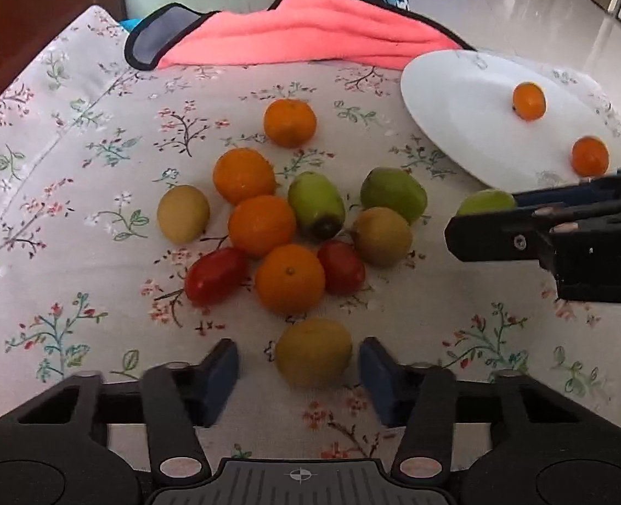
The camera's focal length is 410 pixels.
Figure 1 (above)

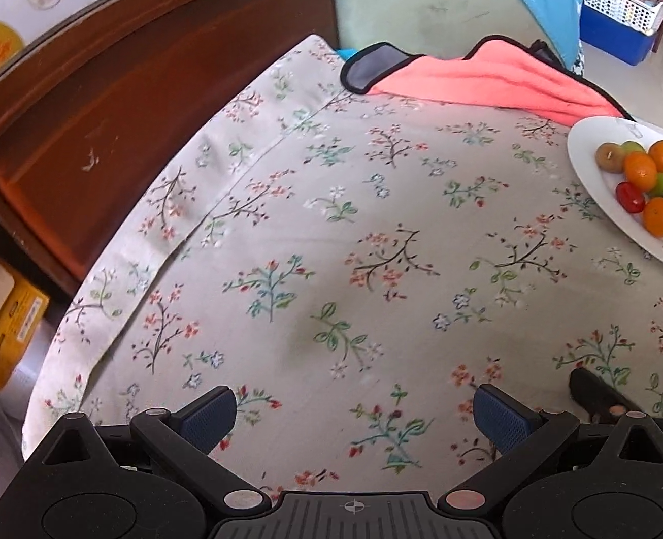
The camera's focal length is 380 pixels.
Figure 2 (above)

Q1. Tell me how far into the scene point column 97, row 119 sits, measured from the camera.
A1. I'd say 21.9 cm.

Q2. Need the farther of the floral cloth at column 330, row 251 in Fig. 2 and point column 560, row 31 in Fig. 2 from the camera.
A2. The farther one is point column 560, row 31 in Fig. 2.

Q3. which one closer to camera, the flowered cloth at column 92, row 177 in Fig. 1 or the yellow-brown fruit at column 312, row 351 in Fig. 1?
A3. That's the yellow-brown fruit.

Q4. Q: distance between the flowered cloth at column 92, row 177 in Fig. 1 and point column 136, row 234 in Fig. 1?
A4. My estimate is 6.0 cm.

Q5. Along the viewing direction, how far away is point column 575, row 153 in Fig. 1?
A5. About 25.2 cm.

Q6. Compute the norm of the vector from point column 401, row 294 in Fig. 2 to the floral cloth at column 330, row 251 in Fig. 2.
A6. Around 5.5 cm.

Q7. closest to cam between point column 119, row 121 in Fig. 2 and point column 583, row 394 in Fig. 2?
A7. Going with point column 583, row 394 in Fig. 2.

